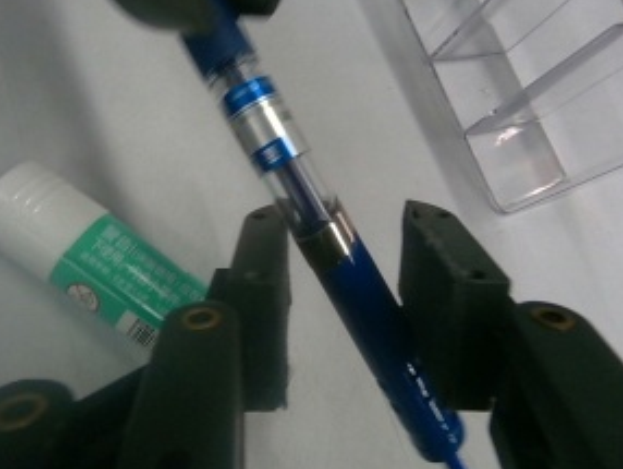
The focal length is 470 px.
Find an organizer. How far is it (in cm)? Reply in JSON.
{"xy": [563, 86], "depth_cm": 17.6}
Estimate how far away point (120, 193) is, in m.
0.158
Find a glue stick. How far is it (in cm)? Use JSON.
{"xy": [88, 254], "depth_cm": 12.4}
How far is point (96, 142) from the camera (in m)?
0.160
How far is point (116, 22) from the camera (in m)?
0.178
